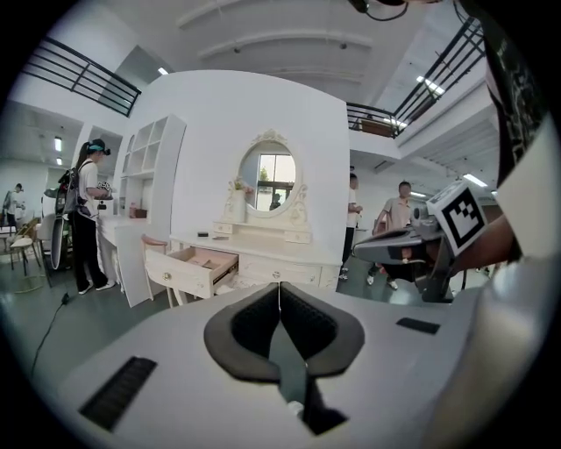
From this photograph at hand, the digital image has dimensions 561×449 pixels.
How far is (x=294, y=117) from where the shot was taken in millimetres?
953

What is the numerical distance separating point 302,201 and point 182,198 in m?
1.19

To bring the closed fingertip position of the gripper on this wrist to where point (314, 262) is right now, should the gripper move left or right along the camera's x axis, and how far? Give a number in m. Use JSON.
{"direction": "right", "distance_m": 0.150}

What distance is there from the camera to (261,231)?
38.93 inches

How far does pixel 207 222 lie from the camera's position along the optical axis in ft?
3.69

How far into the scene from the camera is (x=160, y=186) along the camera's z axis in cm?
104.0

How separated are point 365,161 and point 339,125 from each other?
267.2 cm

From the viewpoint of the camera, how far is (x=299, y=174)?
0.97 meters

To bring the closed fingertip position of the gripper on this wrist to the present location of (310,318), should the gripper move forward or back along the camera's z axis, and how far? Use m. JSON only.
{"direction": "back", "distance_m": 0.045}

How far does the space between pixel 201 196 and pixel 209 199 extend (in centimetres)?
11.3

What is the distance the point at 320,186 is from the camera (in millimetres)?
963

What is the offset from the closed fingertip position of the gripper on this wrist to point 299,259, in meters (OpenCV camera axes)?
(0.083, 0.116, 0.456)

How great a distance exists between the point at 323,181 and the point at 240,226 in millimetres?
740

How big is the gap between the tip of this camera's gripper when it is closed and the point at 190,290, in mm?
515

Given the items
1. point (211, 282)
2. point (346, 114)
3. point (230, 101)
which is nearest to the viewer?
point (211, 282)

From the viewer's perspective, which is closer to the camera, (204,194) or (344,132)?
(344,132)

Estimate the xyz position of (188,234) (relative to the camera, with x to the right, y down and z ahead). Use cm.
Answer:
(-58.7, 9.0, 76.5)

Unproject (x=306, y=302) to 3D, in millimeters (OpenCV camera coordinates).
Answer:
(16, 48, 70)

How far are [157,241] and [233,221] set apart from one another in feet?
2.03

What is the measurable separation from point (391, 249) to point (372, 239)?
0.110 ft

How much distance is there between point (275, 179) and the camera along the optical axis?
102.9 centimetres

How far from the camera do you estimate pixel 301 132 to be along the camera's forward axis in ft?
3.13

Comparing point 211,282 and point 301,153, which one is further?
point 301,153

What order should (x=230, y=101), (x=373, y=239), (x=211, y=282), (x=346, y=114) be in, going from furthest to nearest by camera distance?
(x=230, y=101), (x=346, y=114), (x=211, y=282), (x=373, y=239)

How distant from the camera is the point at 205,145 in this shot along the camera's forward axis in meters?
1.11

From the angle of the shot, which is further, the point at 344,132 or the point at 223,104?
the point at 223,104

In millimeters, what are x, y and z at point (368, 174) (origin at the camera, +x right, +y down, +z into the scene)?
(2586, -1323, 3266)
